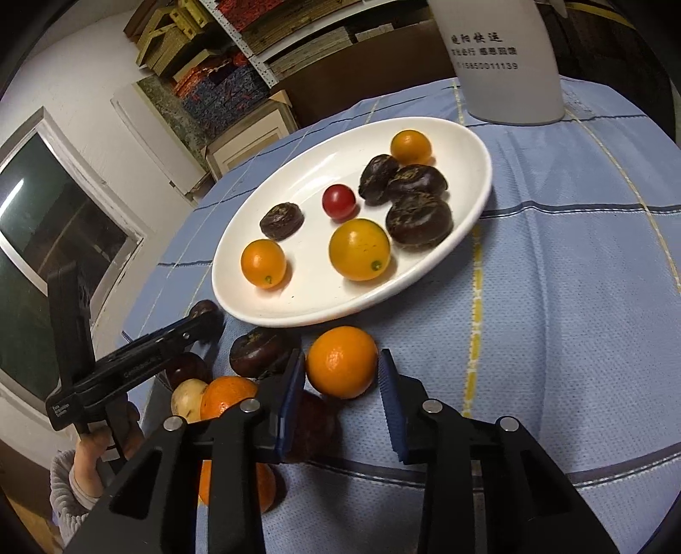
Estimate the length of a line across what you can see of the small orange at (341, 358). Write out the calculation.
Real span ≈ 3.5 cm
Endpoints: (338, 398), (345, 326)
Span in the image = √((345 - 338)² + (398 - 326)²) = 72 px
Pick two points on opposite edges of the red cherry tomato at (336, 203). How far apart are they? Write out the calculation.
Real span ≈ 2.8 cm
Endpoints: (323, 209), (355, 196)
Span in the image = √((355 - 323)² + (209 - 196)²) = 35 px
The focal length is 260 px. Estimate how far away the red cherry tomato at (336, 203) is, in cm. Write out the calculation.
Distance from the camera = focal length × real span / span in the image = 260 × 2.8 / 35 = 20.8 cm
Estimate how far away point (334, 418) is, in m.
0.132
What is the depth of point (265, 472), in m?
0.112
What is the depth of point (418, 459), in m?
0.062
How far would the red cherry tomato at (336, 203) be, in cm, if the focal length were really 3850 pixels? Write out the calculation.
Distance from the camera = focal length × real span / span in the image = 3850 × 2.8 / 35 = 308.0 cm
